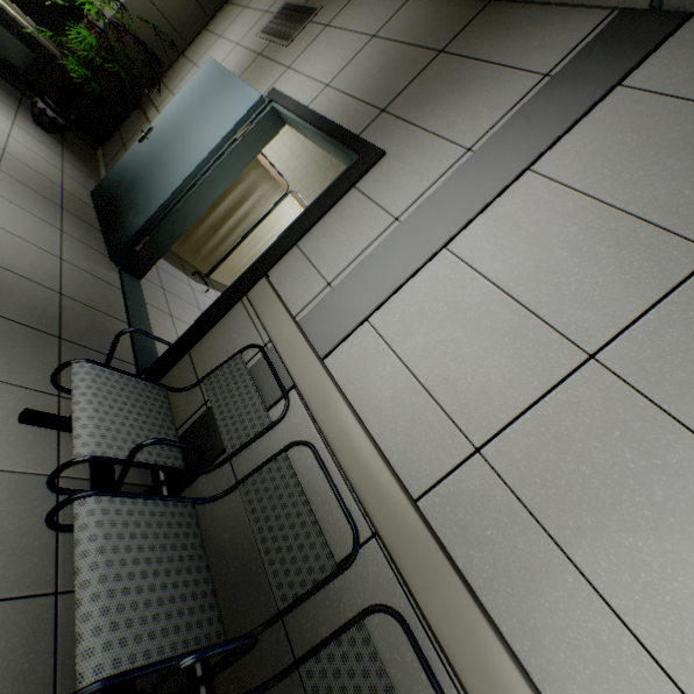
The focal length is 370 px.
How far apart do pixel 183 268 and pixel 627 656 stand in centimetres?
524

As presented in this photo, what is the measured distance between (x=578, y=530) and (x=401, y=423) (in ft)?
2.11

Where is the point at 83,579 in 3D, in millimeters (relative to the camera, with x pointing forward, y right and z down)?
(1050, -737, 647)

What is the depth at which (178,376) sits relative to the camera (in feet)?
7.75

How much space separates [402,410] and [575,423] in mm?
593

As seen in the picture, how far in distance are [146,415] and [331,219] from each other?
1.43m

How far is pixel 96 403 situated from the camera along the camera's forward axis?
150cm

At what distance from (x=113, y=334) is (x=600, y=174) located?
10.0 feet

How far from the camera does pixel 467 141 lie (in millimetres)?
1884

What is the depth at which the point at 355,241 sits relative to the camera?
6.62ft

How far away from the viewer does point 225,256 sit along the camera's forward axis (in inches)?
192

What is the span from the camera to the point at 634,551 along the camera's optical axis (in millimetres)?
1015

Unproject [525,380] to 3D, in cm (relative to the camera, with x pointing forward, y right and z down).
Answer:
(131, 63, 11)

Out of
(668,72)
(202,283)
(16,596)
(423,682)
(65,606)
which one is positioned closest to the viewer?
(423,682)

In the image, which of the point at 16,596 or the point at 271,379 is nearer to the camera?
the point at 16,596

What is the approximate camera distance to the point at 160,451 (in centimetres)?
159

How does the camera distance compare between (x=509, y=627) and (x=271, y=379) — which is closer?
(x=509, y=627)

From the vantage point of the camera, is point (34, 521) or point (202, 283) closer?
point (34, 521)

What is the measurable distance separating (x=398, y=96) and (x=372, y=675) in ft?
9.34

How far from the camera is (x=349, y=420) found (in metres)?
1.55

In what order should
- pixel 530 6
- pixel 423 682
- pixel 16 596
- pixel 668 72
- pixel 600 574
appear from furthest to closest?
1. pixel 530 6
2. pixel 668 72
3. pixel 16 596
4. pixel 423 682
5. pixel 600 574

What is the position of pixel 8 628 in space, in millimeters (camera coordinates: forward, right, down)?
(1208, -1085, 900)

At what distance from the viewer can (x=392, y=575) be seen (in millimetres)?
1293
